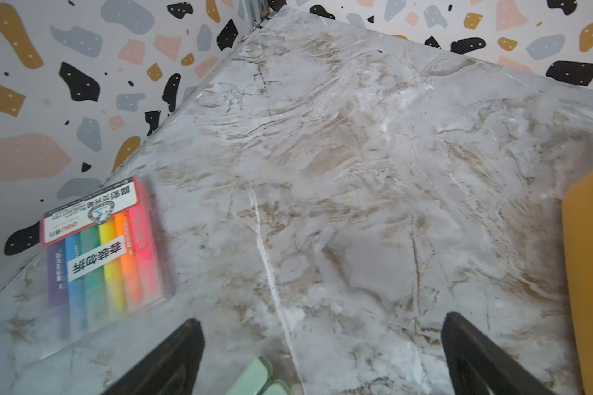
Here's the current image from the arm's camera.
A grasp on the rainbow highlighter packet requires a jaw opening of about 9.7 cm.
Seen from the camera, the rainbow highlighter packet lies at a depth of 21.3 cm.
